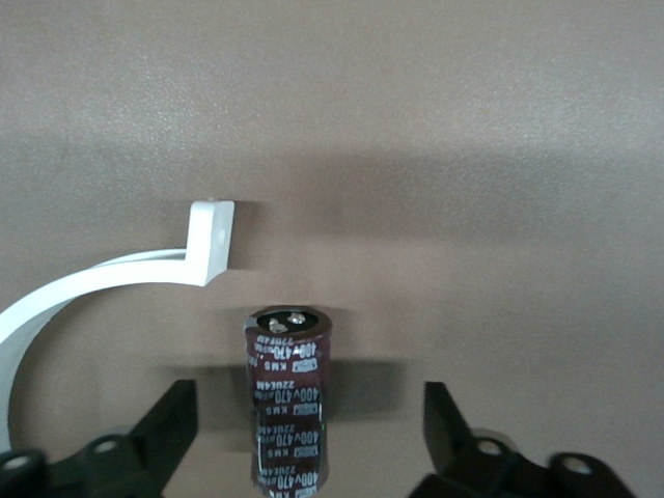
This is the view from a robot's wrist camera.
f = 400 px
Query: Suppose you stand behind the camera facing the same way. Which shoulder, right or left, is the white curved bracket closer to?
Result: left
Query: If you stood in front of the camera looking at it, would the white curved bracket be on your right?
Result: yes
